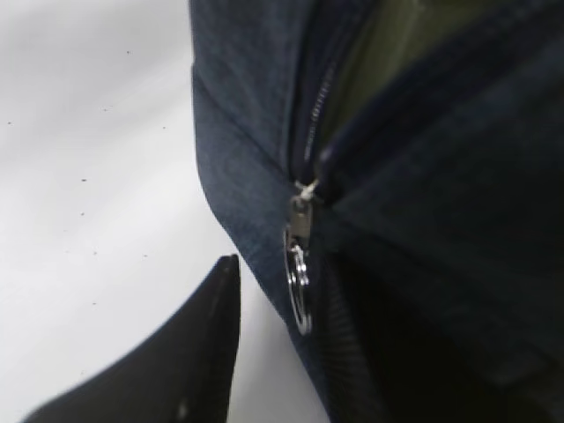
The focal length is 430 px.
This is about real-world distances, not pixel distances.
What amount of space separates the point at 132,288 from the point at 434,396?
138 millimetres

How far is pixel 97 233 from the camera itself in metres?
0.188

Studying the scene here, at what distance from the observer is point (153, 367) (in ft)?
0.227

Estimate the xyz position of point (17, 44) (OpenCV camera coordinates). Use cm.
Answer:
(-16.5, -9.3, 26.9)

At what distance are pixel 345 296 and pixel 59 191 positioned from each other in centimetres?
16.1

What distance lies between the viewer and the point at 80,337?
16.2cm

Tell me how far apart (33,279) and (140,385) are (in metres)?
0.138

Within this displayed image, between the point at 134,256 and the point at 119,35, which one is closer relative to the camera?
the point at 134,256

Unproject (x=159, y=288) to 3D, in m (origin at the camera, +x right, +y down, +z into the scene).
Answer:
(-0.049, 0.037, 0.172)

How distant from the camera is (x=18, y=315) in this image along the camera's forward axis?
16.8 cm

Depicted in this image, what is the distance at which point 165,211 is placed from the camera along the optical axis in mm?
194

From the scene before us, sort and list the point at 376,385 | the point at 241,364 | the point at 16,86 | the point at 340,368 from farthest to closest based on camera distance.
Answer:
the point at 16,86, the point at 241,364, the point at 340,368, the point at 376,385

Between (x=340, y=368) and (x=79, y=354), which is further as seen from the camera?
(x=79, y=354)

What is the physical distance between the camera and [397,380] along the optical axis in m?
0.065

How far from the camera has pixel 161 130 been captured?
22.3 cm

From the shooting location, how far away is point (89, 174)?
0.207 meters

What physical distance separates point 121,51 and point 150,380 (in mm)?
240

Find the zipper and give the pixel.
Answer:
[301,221]
